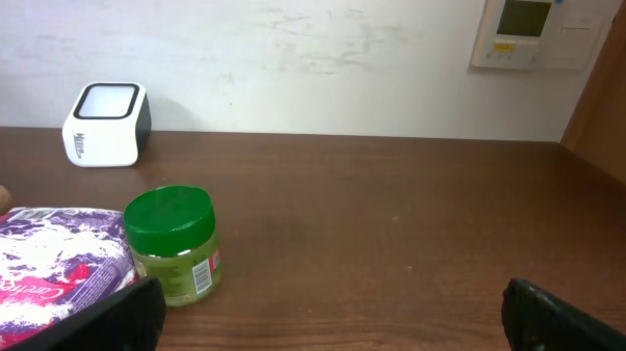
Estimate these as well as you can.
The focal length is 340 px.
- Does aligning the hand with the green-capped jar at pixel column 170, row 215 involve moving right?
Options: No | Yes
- No
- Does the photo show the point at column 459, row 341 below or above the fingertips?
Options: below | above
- below
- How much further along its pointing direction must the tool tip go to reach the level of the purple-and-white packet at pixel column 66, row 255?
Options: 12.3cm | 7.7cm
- 12.3cm
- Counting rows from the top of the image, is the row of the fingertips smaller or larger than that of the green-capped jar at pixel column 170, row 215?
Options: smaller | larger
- larger
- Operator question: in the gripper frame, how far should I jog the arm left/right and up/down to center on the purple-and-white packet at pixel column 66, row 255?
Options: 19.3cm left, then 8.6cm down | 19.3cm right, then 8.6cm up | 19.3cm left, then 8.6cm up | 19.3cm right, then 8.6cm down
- 19.3cm left, then 8.6cm down
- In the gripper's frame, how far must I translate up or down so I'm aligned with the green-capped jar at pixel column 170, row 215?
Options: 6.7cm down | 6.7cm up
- 6.7cm down
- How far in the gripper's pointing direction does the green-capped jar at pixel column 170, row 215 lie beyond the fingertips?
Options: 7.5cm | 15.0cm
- 15.0cm
